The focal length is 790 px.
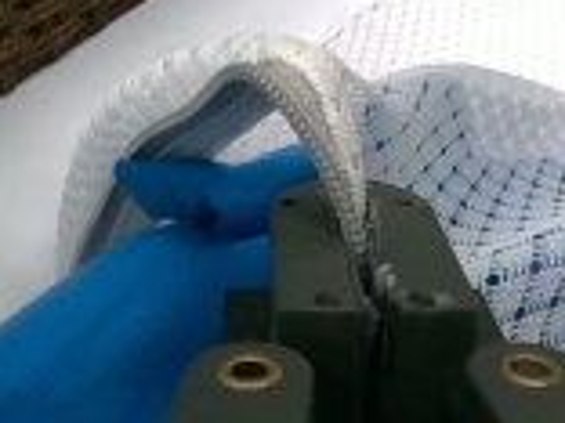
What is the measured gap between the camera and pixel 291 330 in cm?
8.1

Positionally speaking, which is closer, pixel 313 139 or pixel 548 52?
pixel 313 139

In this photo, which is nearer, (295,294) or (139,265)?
(295,294)

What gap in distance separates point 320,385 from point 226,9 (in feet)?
0.979

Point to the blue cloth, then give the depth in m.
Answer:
(59, 388), 0.153 m

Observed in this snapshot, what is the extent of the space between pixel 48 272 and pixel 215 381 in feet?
0.600

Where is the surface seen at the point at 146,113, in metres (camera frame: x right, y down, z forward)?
(-0.028, -0.020, 0.162)

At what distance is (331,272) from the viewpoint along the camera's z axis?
0.089 meters

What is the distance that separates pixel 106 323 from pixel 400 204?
0.072m

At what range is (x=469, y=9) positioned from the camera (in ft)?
1.095

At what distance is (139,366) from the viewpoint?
6.20 inches

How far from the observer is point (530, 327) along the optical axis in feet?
0.594

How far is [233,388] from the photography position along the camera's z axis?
71mm

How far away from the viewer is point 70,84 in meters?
0.325

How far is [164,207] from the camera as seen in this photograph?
6.71 inches

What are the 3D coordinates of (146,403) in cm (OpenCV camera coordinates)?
(-2.7, 3.8, 15.7)

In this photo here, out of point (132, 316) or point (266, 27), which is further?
point (266, 27)
